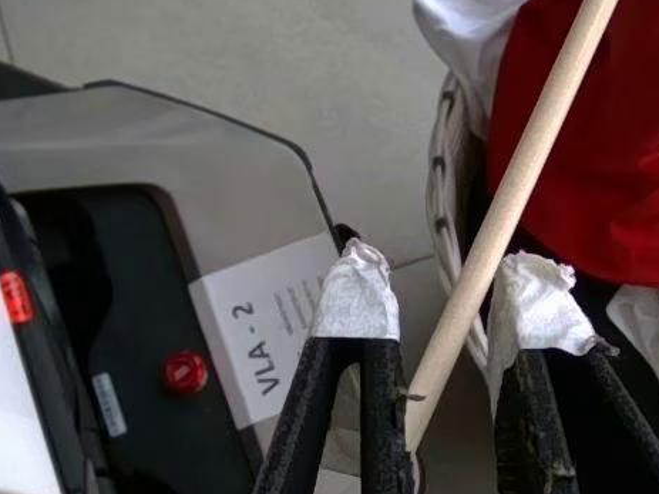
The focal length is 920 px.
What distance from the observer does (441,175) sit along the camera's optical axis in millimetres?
535

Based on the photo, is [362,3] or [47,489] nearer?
[47,489]

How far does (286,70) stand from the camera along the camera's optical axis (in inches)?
36.70

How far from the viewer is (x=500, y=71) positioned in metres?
0.530

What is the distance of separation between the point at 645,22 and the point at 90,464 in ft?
1.028

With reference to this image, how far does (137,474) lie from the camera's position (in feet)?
1.905

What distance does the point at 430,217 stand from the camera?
52.8 centimetres

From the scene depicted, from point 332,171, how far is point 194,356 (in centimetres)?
34.3

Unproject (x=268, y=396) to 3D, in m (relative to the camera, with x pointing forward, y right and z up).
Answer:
(0.589, -0.038, -0.096)

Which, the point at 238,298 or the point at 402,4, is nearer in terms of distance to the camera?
the point at 238,298

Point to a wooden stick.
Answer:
[548, 128]

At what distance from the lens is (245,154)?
62.4 centimetres

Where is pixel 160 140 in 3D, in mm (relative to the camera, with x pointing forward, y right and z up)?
(630, -112, 71)

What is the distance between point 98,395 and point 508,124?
309 millimetres

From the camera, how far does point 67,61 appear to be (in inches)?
37.73

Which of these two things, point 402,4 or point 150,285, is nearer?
point 150,285

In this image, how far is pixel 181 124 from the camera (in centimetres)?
63.7

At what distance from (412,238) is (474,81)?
1.095 feet
